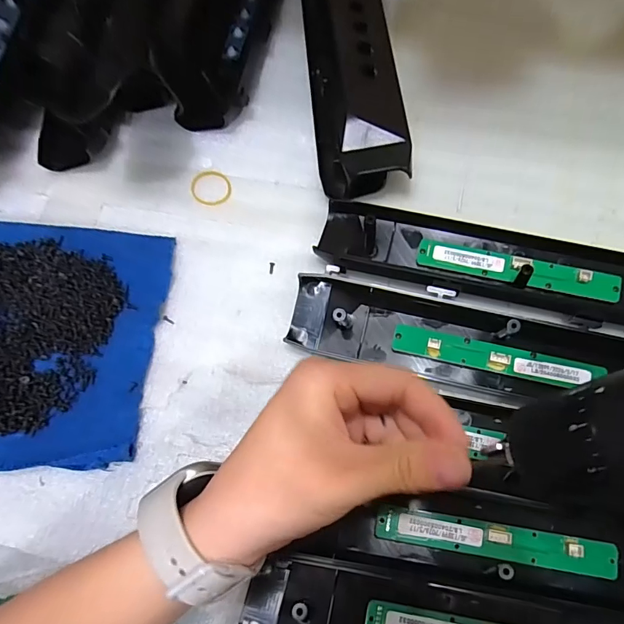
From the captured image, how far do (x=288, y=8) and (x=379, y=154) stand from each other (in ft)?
0.64

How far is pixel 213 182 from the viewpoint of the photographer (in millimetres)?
362

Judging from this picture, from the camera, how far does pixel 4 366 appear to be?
313 mm

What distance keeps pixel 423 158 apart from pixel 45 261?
28.0 cm

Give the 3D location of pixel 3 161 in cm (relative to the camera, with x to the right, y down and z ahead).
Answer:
(-22.2, -10.5, 38.0)

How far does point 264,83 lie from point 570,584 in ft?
1.39

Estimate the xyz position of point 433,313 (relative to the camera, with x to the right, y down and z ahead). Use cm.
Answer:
(8.0, 0.3, 27.9)

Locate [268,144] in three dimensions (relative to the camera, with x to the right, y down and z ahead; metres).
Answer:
(-0.029, -0.126, 0.373)

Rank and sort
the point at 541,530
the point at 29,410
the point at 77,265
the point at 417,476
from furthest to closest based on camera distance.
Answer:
the point at 77,265 → the point at 29,410 → the point at 541,530 → the point at 417,476

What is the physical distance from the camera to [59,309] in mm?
318

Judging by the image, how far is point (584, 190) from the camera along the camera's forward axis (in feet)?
1.04

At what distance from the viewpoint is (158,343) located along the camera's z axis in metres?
0.31

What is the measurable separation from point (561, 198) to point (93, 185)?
0.35m

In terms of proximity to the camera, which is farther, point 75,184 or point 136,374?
point 75,184

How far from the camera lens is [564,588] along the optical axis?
0.21 meters

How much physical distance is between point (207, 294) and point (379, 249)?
0.12 meters

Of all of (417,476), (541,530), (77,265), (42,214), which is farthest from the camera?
(42,214)

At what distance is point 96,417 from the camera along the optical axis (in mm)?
296

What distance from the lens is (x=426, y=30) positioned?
406 millimetres

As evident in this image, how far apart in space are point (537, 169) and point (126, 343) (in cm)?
32.6

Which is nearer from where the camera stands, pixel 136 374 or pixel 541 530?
pixel 541 530

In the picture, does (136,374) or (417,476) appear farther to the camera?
(136,374)

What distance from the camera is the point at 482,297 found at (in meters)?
0.27
